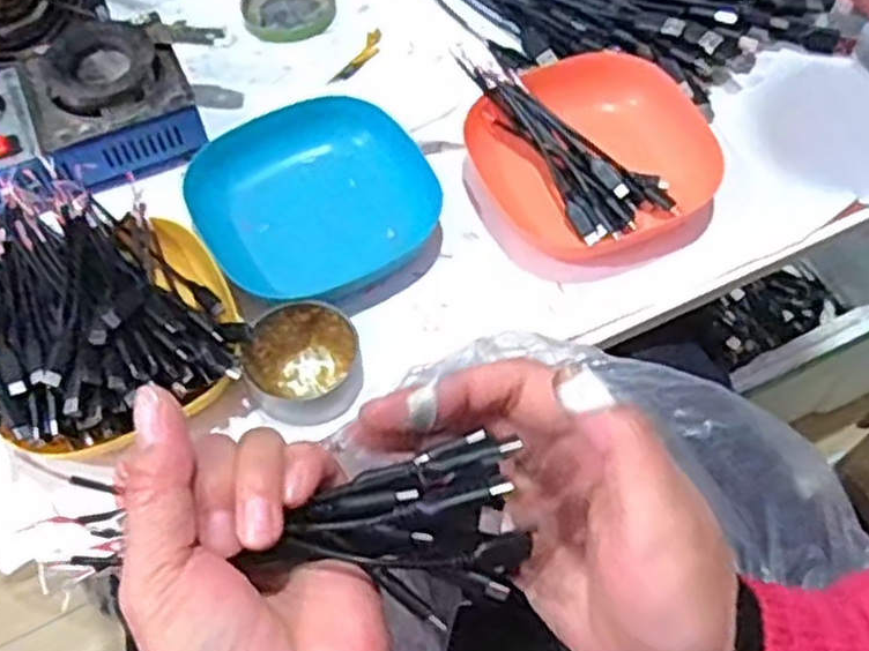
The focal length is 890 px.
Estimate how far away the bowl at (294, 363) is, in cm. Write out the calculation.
Edge pixels: (301, 301), (301, 426)
Physical size ≈ 6.8 cm
Size in pixels = 426 - 301 = 125 px
Depth = focal length × physical size / size in pixels = 890 × 6.8 / 125 = 48.4 cm
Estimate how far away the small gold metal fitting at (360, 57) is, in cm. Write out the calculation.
Edge pixels: (377, 28), (332, 83)
Physical size ≈ 4.9 cm
Size in pixels = √((377 - 332)² + (83 - 28)²) = 71 px
Depth = focal length × physical size / size in pixels = 890 × 4.9 / 71 = 61.4 cm
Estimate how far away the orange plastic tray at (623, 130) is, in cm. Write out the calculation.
Edge pixels: (468, 157), (723, 157)
Physical size ≈ 15.8 cm
Size in pixels = 723 - 468 = 255 px
Depth = focal length × physical size / size in pixels = 890 × 15.8 / 255 = 55.1 cm
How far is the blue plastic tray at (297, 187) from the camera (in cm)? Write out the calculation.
Edge pixels: (210, 252), (420, 149)
Physical size ≈ 14.2 cm
Size in pixels = √((420 - 210)² + (252 - 149)²) = 234 px
Depth = focal length × physical size / size in pixels = 890 × 14.2 / 234 = 54.0 cm
